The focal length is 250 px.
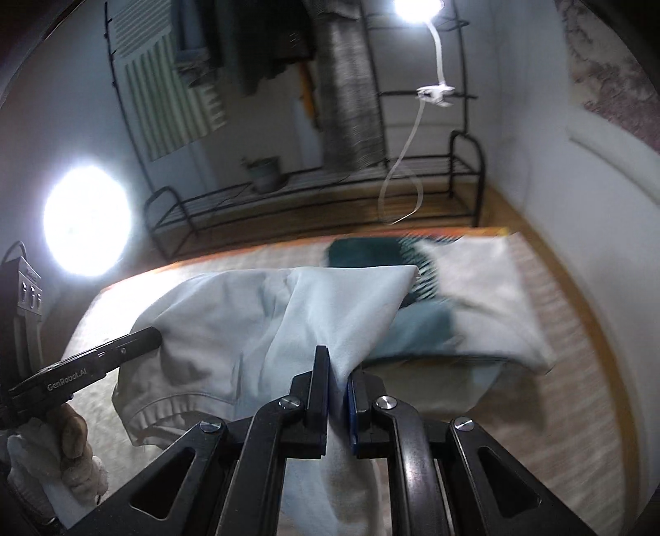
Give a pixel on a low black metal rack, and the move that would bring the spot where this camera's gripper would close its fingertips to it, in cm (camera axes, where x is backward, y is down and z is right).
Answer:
(330, 185), offset (-74.4, -40.1, -1.0)

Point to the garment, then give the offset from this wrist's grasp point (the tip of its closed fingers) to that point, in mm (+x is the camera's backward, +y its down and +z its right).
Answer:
(256,313), offset (-62, -16, -60)

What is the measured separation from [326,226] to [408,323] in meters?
0.869

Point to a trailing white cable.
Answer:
[413, 131]

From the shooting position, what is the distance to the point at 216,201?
41.26 inches

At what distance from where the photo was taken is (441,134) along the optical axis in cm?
105.8

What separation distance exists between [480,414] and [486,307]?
0.371 feet

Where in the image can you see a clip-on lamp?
(417, 10)

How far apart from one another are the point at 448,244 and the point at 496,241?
7.9 cm

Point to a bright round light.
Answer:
(86, 220)

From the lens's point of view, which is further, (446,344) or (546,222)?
(546,222)

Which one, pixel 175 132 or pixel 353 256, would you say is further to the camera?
pixel 175 132

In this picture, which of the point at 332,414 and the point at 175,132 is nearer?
the point at 332,414

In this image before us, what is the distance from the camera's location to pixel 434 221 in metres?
0.958

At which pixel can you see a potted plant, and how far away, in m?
(264, 173), 0.865 m

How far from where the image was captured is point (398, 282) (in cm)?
13.9

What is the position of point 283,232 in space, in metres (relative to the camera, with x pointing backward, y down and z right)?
(-1.075, -0.234, -0.214)

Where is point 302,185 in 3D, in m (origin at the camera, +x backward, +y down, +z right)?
(-0.904, -0.379, -0.112)

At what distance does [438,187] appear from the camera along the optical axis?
1.164 m

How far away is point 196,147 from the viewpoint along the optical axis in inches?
43.74

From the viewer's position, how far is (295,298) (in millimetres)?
166

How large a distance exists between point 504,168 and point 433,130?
0.432m

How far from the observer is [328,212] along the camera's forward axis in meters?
1.124
